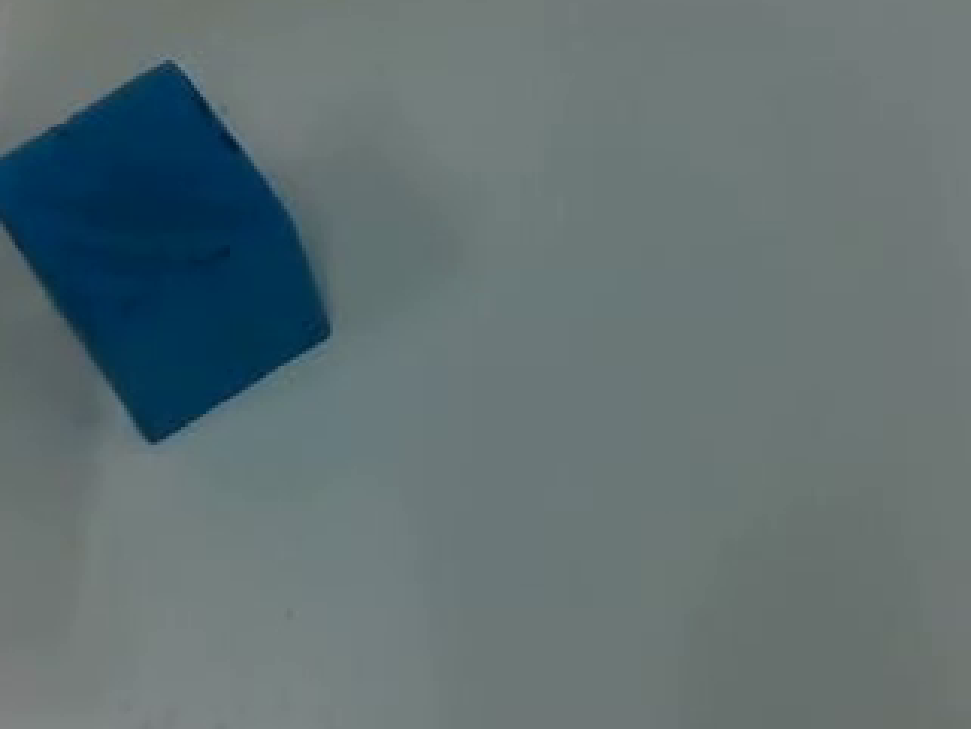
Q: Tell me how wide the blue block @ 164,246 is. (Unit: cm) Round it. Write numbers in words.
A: Five centimetres.
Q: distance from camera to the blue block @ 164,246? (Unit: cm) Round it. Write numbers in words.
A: Thirty-eight centimetres.
